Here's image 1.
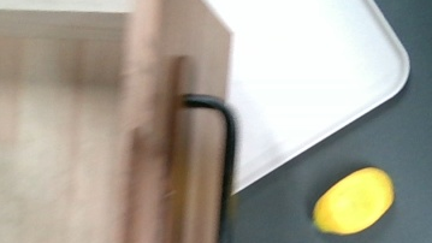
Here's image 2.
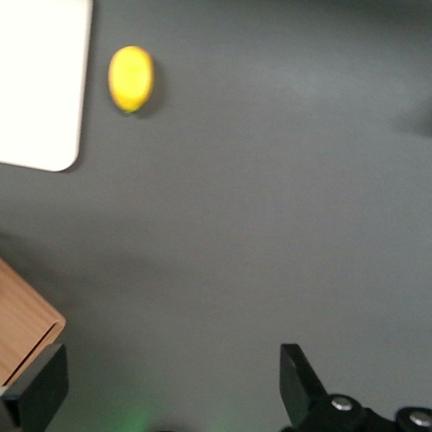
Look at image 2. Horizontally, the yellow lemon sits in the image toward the left.
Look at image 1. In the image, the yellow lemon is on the right.
